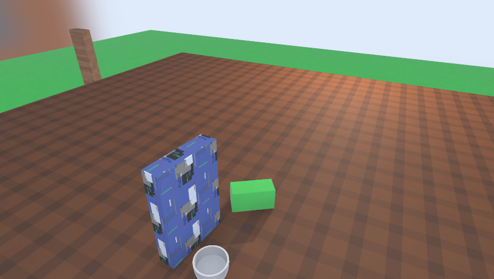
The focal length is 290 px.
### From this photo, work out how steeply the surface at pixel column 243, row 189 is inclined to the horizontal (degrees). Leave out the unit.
0

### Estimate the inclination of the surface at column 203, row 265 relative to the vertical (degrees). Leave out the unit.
90

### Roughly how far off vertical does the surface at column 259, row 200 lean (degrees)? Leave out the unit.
0

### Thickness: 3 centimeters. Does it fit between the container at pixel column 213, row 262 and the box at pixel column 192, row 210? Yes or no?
No.

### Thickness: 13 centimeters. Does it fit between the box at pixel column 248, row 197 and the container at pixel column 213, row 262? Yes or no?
No.

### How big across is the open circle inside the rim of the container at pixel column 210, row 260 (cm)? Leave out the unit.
4

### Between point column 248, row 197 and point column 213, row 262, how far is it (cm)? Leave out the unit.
11

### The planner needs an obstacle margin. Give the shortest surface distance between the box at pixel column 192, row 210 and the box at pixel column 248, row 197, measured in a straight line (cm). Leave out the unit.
3

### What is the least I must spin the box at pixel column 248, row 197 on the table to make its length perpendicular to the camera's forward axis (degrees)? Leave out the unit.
8

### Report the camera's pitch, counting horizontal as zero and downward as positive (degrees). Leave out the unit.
30

